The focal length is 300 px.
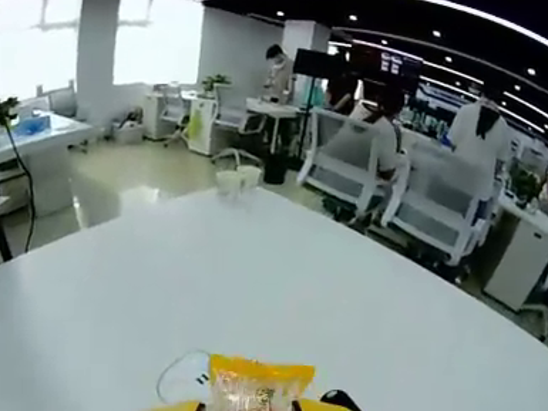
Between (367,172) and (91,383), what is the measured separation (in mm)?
1668

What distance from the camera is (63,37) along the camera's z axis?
310.5 centimetres

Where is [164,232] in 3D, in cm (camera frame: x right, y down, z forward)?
(-25.2, 5.8, 66.1)

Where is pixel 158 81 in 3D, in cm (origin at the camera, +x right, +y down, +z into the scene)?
(-192.0, -224.3, 467.2)

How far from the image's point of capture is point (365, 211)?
1.745 m

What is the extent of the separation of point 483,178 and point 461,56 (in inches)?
188.09

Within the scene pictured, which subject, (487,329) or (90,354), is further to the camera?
(487,329)

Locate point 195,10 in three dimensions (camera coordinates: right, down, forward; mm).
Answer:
(-1314, -3715, 4610)

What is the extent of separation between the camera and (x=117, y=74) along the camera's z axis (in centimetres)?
406.8

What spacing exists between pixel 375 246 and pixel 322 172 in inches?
46.11

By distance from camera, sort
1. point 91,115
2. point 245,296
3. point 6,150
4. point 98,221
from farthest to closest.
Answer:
point 91,115 > point 98,221 > point 6,150 > point 245,296

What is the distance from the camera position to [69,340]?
0.342m

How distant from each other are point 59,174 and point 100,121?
2601 mm

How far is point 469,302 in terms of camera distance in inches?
23.84

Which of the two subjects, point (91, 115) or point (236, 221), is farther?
point (91, 115)

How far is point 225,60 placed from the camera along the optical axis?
17.833ft

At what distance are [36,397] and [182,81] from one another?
5.557 metres

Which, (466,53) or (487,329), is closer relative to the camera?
(487,329)

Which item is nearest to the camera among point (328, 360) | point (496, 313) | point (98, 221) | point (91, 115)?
point (328, 360)

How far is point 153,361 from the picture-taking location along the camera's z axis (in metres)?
0.350

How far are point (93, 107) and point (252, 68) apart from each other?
3.349 meters

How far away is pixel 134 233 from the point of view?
63.8 centimetres

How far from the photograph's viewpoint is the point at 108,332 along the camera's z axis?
0.378 m
